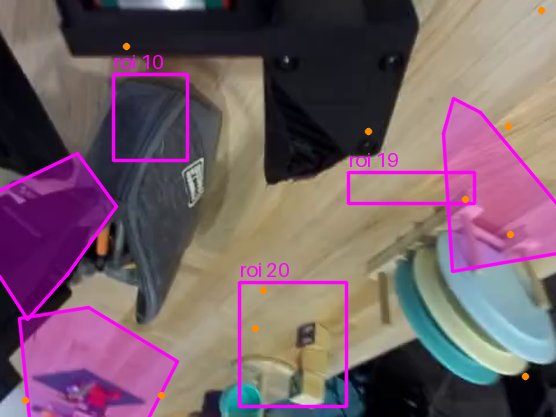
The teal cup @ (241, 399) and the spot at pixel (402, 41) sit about 58.5 cm from each other.
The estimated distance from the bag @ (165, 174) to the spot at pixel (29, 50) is 13.8 cm.
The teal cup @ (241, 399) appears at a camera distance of 59.4 cm.
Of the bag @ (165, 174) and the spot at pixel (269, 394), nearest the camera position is the bag @ (165, 174).
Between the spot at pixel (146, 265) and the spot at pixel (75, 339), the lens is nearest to the spot at pixel (146, 265).
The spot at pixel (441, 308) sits 31.0 cm from the camera.
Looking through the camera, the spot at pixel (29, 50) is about 29.5 cm away.
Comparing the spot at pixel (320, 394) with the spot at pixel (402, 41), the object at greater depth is the spot at pixel (320, 394).
